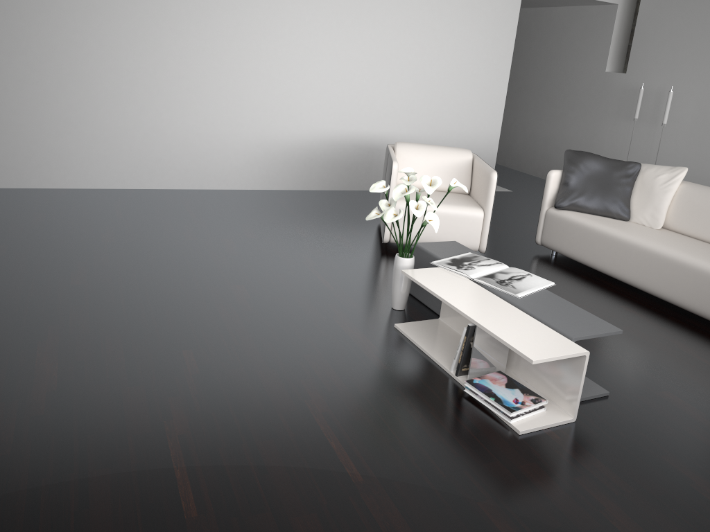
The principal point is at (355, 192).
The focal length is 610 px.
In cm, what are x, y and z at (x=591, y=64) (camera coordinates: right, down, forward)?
(291, -159, 752)

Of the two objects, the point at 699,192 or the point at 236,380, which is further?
the point at 699,192

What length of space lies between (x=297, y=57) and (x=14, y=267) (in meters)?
3.16

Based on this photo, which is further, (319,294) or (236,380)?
(319,294)

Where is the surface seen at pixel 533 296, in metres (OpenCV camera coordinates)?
(0.86, 0.50, 2.94)

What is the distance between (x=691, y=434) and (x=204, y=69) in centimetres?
450

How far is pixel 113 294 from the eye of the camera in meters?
3.20

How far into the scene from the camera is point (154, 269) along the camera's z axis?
3618mm

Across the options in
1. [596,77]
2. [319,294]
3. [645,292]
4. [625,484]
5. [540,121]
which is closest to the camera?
[625,484]

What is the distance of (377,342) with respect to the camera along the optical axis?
299cm

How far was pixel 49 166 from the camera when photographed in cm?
509

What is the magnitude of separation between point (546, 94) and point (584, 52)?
0.78 meters

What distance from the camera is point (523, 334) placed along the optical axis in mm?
2494

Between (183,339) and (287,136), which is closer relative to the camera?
(183,339)

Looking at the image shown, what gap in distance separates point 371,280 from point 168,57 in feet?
9.30

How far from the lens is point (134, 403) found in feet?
7.50

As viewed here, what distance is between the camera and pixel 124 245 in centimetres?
396

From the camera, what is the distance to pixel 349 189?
629 cm

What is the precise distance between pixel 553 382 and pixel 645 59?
17.6ft

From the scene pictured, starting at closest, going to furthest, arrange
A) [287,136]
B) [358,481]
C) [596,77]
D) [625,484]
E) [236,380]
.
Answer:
1. [358,481]
2. [625,484]
3. [236,380]
4. [287,136]
5. [596,77]

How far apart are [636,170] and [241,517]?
3.89 m

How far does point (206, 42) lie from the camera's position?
5368mm

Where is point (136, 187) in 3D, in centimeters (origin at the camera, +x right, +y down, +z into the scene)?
(-194, -5, 542)
